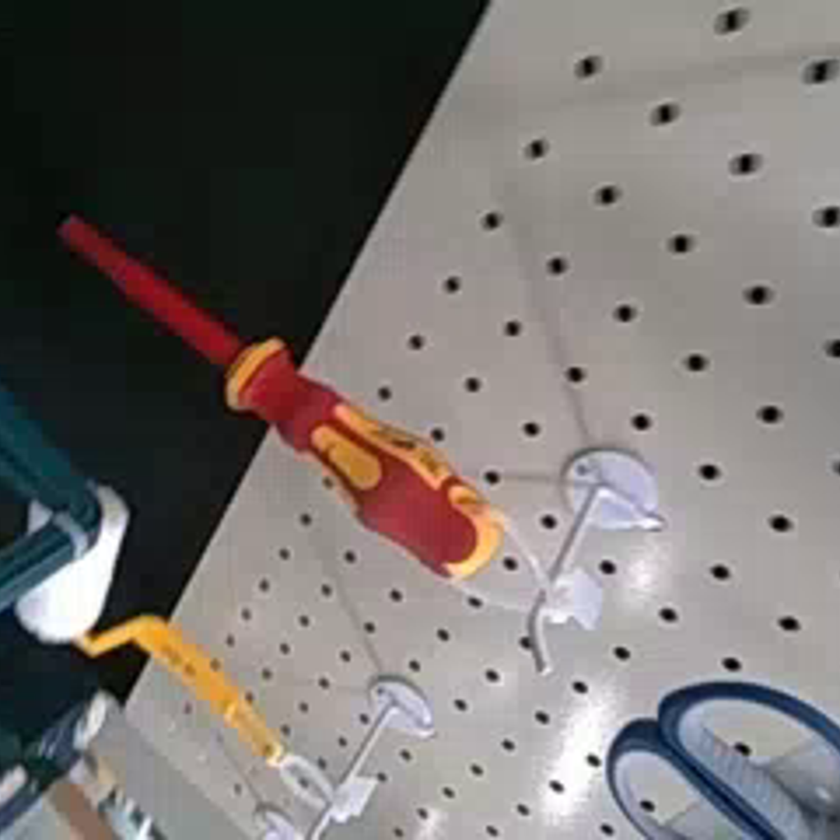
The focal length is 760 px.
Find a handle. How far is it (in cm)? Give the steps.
Pixel: (414, 502)
Opposite edges: (247, 352), (486, 562)
Size in pixels = √((486 - 247)² + (562 - 352)²) = 318 px
True size ≈ 9.9 cm
Depth = focal length × true size / size in pixels = 760 × 9.9 / 318 = 23.7 cm
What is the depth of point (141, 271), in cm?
26.4
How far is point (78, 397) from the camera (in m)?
0.464
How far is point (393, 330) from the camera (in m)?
0.317
